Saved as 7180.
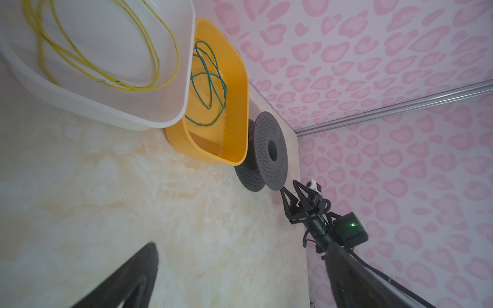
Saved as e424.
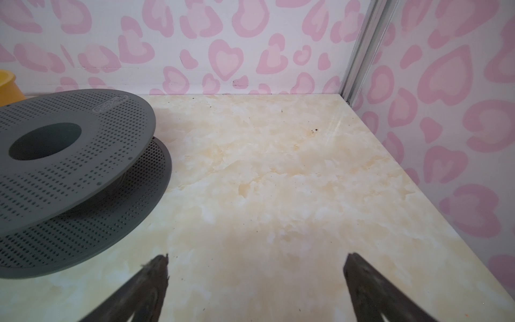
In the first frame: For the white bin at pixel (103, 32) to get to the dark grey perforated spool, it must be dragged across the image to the right.
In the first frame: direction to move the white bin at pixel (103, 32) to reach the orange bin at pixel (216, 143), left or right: right
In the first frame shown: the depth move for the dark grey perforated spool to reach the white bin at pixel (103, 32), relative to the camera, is closer
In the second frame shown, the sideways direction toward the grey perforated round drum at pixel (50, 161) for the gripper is left.
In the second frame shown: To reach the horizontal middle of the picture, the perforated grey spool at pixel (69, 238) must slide right.
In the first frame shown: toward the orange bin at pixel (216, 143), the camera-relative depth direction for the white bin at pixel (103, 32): farther
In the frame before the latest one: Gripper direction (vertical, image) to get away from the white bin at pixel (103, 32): down.
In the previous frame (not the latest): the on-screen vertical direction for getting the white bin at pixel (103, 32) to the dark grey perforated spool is down
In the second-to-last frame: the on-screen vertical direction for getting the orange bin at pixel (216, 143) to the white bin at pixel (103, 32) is up
